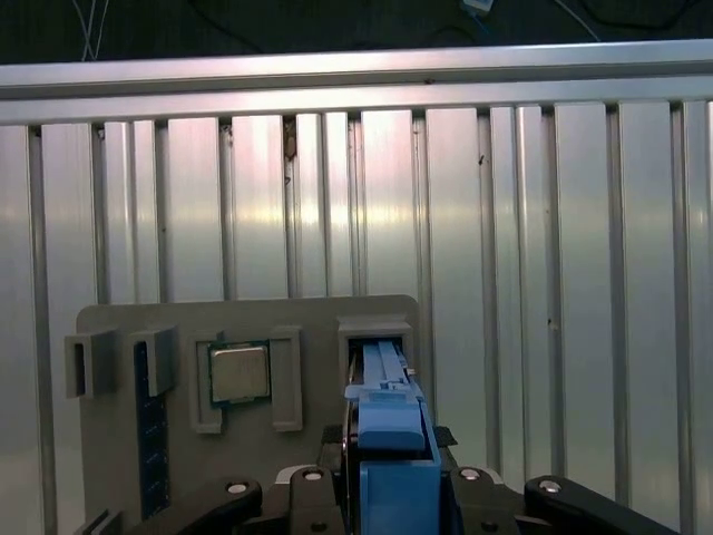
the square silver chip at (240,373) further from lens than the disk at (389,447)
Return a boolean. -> true
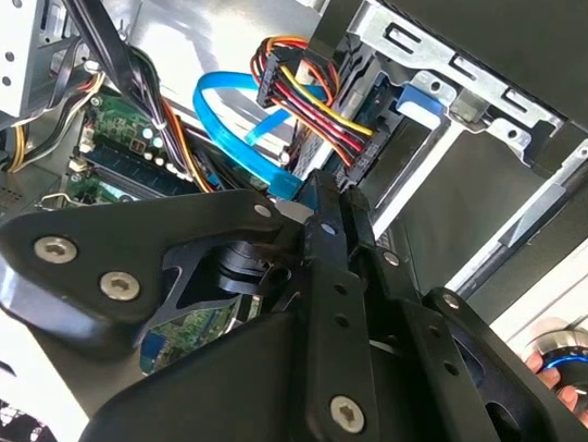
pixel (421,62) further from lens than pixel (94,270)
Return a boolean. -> true
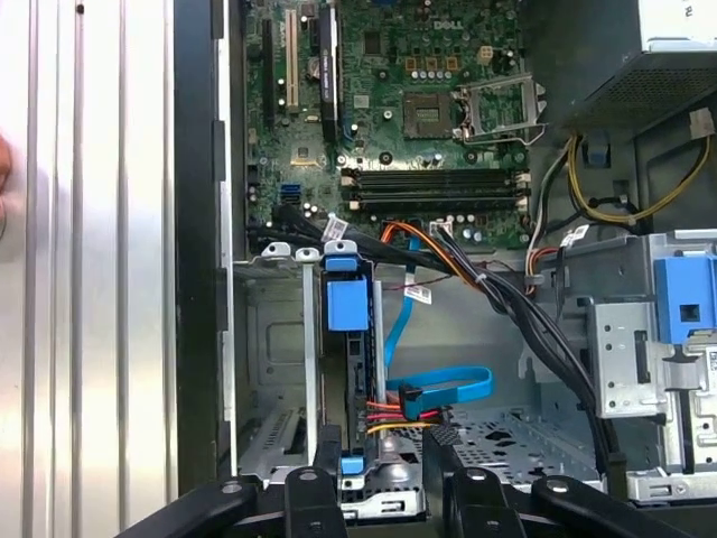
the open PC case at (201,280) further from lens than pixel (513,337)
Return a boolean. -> false
